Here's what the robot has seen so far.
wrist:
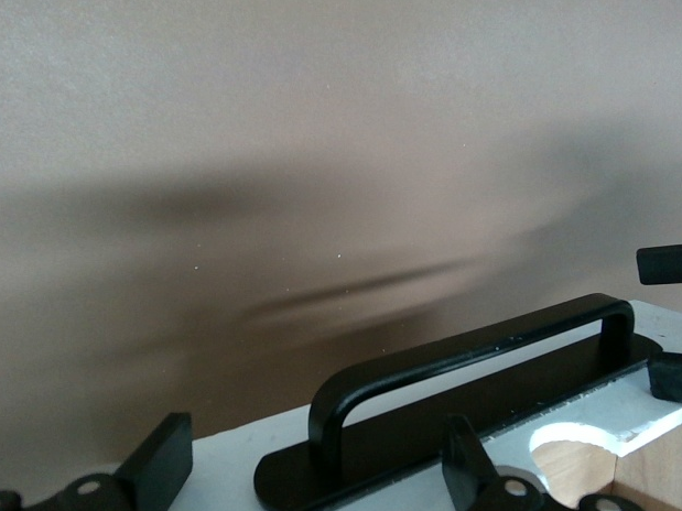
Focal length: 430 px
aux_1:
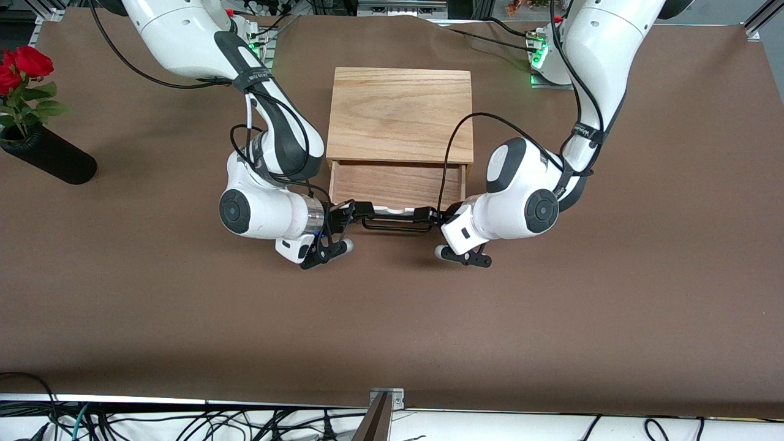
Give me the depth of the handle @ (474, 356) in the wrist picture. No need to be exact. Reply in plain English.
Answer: That's 161 millimetres.
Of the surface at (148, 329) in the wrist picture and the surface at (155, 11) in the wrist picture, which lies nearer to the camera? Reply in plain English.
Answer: The nearer one is the surface at (155, 11) in the wrist picture.
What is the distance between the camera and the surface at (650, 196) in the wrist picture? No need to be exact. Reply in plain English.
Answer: 467 millimetres or so.
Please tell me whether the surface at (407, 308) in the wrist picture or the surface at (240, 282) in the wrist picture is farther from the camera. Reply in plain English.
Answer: That's the surface at (407, 308) in the wrist picture.
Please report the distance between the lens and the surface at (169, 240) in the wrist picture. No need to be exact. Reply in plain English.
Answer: 248 millimetres or so.
